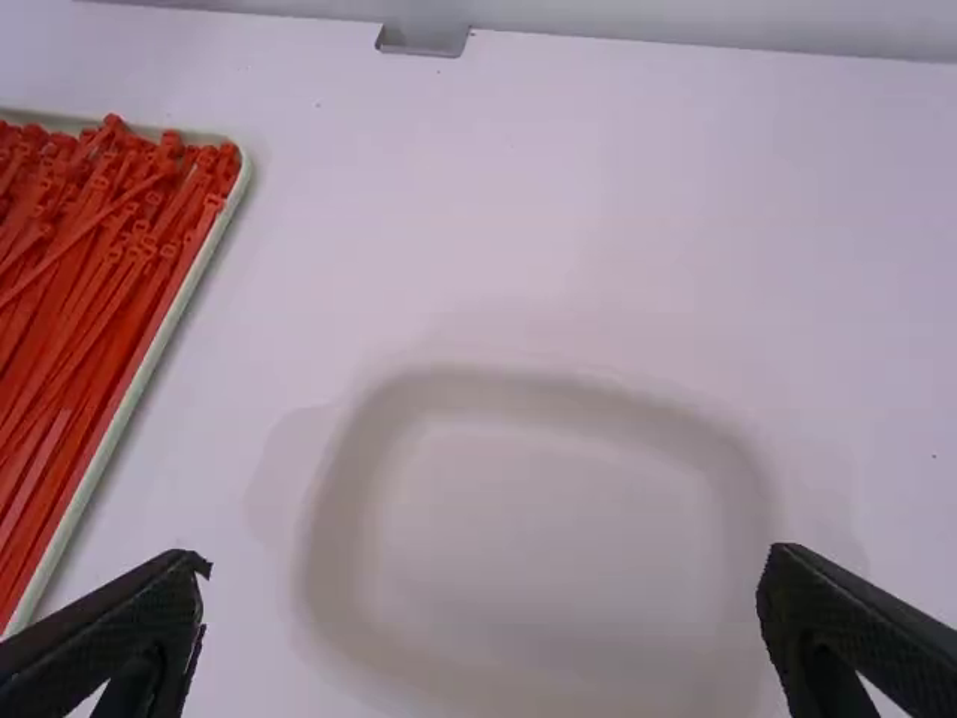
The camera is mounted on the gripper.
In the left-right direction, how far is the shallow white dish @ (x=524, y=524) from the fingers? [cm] 1.8 centimetres to the right
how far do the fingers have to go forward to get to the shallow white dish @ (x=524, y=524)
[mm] 137 millimetres
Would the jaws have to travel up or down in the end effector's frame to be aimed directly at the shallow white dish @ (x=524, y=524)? down
